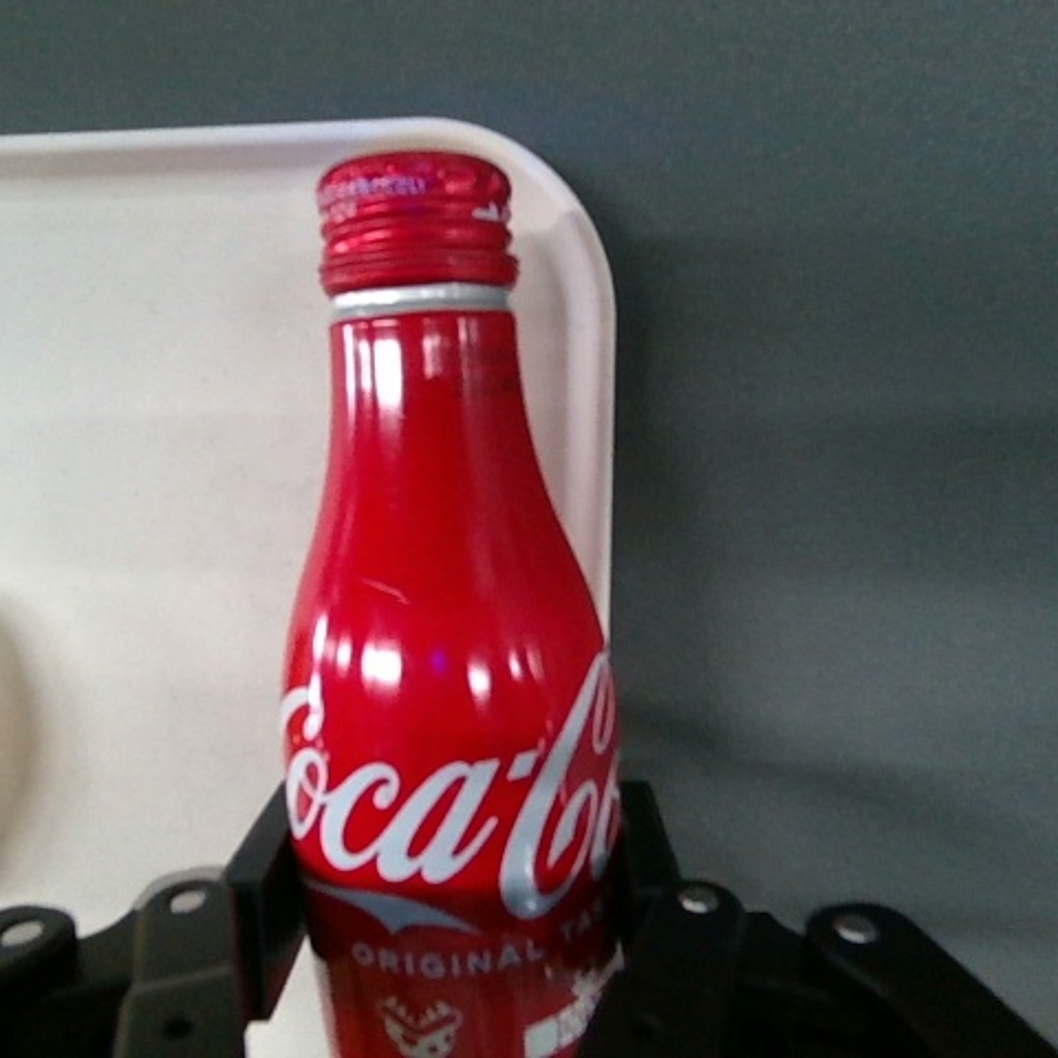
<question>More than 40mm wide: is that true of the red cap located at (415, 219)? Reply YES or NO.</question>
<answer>NO</answer>
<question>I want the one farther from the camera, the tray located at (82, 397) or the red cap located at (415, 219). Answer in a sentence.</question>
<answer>As for the tray located at (82, 397) and the red cap located at (415, 219), the farther away is the tray.</answer>
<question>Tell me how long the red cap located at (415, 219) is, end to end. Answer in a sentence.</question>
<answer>The physical length of the red cap located at (415, 219) comes to roughly 26mm.</answer>
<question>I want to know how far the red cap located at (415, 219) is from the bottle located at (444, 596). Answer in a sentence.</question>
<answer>The direct distance between the red cap located at (415, 219) and the bottle located at (444, 596) works out to 49mm.</answer>
